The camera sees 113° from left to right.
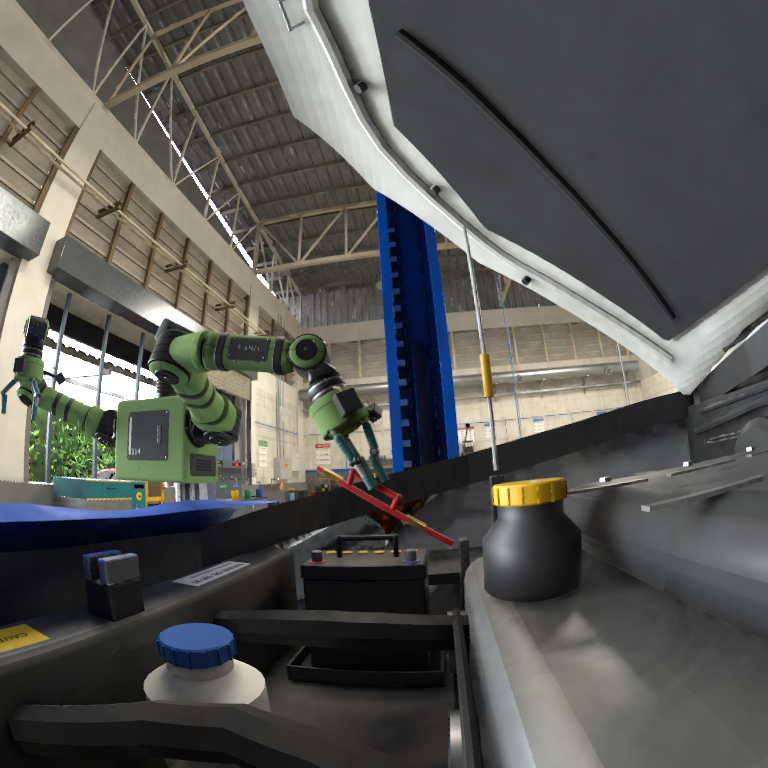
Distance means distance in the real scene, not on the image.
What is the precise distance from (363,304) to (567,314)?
6.067 metres

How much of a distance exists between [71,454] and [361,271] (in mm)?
11443

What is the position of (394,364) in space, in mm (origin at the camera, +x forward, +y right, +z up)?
(1738, 47, 87)

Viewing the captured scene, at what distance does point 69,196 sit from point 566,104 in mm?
4812

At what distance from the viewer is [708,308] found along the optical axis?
0.644 m

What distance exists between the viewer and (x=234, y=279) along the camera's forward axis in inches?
283.30

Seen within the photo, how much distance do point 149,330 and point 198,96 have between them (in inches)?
182.95

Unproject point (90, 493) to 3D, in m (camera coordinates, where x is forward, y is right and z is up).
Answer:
(2.653, -2.587, -0.965)

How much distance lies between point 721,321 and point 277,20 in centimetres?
115.8

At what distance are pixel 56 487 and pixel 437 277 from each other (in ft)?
12.382

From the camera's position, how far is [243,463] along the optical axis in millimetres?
6299

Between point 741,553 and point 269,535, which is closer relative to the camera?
point 741,553

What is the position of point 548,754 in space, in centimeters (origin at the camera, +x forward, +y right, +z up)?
(9.2, 6.4, -14.3)

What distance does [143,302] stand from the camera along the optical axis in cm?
417.8

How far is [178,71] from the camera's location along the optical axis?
3.109 m

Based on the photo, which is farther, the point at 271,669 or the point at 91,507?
the point at 91,507

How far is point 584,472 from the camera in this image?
1068mm

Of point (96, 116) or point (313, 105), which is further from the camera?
point (96, 116)

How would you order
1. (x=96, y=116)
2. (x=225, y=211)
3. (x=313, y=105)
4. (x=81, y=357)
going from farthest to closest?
(x=225, y=211) > (x=81, y=357) > (x=96, y=116) > (x=313, y=105)

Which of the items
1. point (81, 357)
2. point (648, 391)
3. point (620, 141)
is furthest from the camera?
point (648, 391)

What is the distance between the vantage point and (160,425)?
893 mm

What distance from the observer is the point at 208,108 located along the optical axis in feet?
18.239

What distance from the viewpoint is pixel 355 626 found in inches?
13.28
